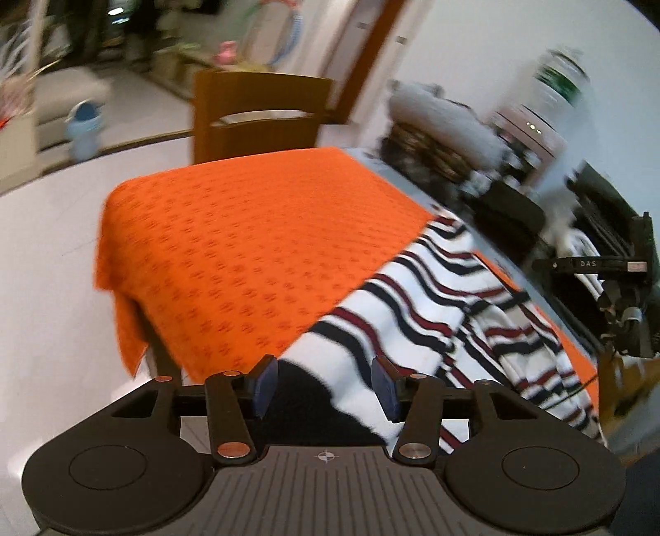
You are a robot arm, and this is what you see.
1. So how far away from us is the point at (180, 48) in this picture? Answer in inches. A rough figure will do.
100 in.
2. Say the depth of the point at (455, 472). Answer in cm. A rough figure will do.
5 cm.
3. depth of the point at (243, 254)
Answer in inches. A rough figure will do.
13 in.
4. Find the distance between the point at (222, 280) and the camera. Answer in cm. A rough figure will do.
28 cm.
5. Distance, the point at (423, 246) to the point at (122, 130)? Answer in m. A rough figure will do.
2.47 m.
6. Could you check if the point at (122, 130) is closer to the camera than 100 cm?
No.
